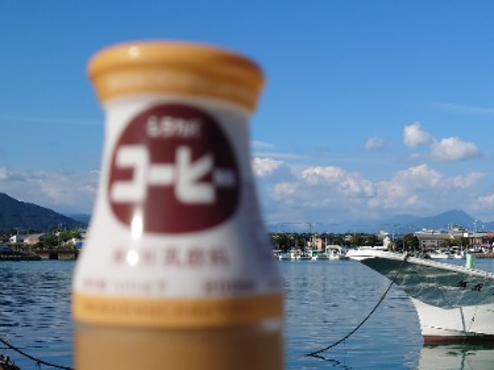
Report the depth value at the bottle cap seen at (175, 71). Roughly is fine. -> 0.23 metres
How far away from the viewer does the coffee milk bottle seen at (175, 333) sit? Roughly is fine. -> 0.23 metres
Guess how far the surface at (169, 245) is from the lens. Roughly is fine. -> 0.23 metres
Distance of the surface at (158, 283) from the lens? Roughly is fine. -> 0.23 metres
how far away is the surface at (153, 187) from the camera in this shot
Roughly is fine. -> 0.23 metres
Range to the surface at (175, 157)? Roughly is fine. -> 0.23 metres
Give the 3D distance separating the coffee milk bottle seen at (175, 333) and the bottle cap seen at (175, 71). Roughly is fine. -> 0.07 metres
